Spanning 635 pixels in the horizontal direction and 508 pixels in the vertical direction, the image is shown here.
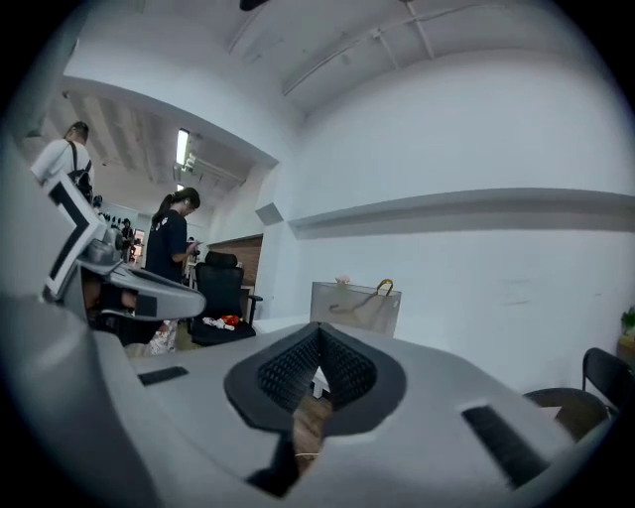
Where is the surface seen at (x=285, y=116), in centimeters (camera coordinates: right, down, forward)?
(-40.7, -163.8, 144.7)

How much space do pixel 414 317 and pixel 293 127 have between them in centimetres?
223.4

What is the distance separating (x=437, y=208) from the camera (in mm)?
719

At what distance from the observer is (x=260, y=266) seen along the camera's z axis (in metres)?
1.570

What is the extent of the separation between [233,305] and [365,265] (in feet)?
4.390

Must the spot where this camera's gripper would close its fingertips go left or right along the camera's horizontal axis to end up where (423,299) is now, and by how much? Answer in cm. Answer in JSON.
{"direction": "right", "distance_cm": 58.1}

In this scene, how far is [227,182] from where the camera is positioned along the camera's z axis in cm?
345.5

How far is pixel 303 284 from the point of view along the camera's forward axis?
134.9 centimetres

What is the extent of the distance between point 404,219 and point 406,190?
197mm

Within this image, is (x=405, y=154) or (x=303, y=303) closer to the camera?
(x=405, y=154)

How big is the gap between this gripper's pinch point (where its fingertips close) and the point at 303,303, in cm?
128.8

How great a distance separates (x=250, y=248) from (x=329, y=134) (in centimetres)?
199.6

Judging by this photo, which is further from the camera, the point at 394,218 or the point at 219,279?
the point at 219,279

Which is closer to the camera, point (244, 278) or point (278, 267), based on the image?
point (278, 267)

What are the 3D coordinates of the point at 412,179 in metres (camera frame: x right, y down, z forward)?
(0.516, -0.394, 0.702)

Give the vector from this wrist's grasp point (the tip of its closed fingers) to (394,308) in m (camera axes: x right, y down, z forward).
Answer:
(0.280, 0.155, 0.380)

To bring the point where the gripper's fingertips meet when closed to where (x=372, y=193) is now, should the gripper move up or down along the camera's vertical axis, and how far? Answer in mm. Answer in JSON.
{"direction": "up", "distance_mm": 401}

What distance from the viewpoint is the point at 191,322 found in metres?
0.982

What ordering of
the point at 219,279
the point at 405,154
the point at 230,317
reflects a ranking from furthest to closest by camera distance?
the point at 219,279, the point at 230,317, the point at 405,154

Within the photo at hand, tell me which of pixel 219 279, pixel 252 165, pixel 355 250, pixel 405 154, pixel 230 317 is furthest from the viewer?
pixel 252 165

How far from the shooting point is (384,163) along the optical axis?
0.828 meters

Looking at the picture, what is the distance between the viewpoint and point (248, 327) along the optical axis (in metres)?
1.190

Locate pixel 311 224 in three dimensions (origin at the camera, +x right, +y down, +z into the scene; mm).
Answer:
(-72, -245, 1409)

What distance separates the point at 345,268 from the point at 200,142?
11.617 feet

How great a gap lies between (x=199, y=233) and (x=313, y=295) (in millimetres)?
5909

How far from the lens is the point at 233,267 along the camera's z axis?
1.542m

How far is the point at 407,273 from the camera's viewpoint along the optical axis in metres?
0.791
